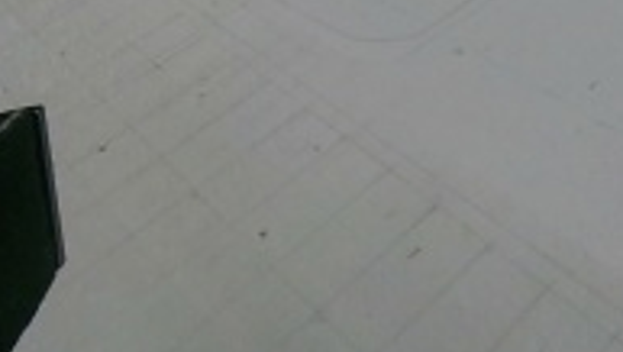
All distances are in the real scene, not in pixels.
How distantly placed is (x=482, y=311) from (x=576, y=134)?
0.069 m

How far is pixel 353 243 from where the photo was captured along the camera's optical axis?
0.671 ft

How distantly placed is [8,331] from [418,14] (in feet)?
0.688

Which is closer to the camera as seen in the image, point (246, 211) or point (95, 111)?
point (246, 211)

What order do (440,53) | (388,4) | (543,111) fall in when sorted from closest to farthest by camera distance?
(543,111) → (440,53) → (388,4)

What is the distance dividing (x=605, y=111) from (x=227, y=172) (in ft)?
0.403

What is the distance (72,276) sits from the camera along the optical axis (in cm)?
20.9

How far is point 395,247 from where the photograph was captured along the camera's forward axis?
20.2 centimetres

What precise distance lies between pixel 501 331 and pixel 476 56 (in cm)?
10.3

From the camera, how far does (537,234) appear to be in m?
0.199

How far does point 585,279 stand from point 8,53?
22.6 cm

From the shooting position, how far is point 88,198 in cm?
22.6

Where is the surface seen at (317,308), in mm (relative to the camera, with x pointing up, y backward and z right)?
(-35, -193, 2)

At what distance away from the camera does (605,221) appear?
199mm

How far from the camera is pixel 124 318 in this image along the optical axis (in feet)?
0.651

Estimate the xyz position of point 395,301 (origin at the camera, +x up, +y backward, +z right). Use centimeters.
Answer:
(-3.3, -19.2, 2.2)

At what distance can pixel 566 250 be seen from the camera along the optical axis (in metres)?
0.195

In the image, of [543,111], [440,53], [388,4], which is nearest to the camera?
[543,111]

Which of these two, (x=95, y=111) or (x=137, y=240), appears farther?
(x=95, y=111)

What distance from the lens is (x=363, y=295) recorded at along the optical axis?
0.637 ft

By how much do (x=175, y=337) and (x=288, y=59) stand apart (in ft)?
0.360

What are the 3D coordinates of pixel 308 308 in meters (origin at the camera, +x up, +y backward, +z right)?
(-0.035, -0.194, -0.001)

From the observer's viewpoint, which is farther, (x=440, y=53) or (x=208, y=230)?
(x=440, y=53)
